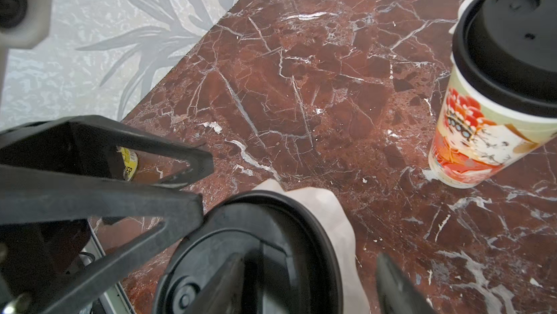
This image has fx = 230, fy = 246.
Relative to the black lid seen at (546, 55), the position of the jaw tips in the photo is lower.
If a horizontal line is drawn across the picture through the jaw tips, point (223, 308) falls below it.
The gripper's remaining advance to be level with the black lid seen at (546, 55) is 0.049 meters.
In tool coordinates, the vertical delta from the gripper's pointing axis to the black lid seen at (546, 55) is 0.071 meters up.
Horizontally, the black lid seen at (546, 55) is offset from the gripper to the right.
